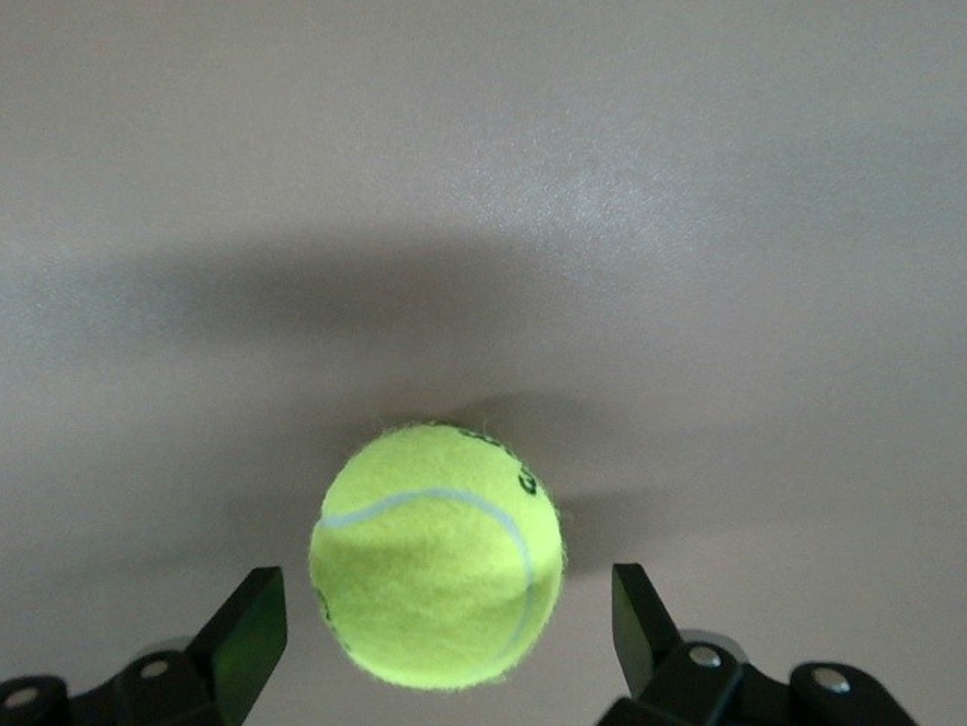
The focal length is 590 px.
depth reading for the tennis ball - 0.133 m
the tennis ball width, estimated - 0.062 m
